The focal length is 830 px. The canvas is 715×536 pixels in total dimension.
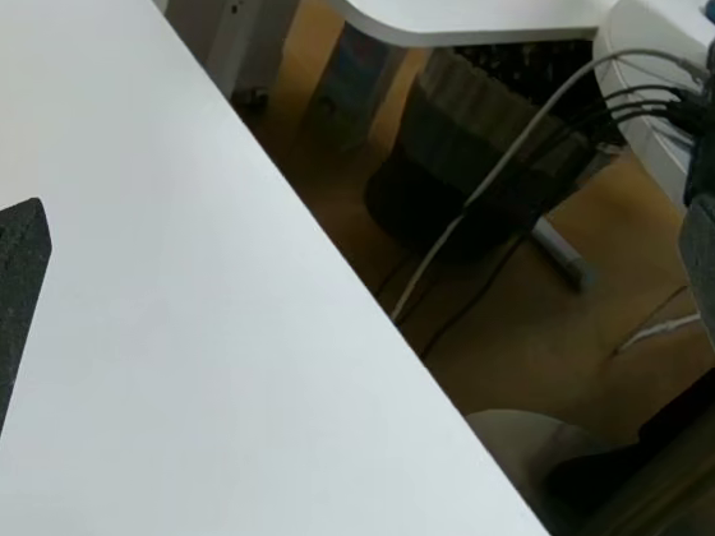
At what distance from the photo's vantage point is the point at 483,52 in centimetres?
155.1

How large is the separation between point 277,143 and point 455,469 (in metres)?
1.568

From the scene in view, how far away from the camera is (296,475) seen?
0.346m

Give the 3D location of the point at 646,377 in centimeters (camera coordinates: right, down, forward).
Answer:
(60.2, 23.0, 179.8)

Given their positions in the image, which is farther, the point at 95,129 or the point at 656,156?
the point at 656,156

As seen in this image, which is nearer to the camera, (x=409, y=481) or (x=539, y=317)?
(x=409, y=481)

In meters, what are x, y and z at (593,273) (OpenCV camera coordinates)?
(0.542, 0.013, 1.980)

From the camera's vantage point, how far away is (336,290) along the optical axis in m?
0.436

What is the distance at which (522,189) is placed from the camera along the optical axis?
5.283 feet

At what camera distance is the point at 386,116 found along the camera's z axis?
198.1 cm

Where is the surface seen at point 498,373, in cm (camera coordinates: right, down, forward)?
(26.8, 20.4, 163.8)

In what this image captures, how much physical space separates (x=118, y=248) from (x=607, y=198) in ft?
6.772

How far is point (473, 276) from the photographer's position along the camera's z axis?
1.803 metres

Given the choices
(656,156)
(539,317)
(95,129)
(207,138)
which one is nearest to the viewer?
(95,129)

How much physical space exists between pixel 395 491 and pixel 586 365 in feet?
4.817

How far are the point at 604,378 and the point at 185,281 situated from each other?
148.5 cm

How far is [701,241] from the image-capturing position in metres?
0.119

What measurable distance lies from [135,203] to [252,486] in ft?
0.557

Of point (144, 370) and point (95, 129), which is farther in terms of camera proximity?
point (95, 129)

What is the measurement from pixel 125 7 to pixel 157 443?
34.9 cm

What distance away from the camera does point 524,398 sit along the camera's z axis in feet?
5.284

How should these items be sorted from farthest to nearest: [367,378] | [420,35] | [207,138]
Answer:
1. [420,35]
2. [207,138]
3. [367,378]

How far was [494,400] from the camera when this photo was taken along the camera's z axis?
1.576m
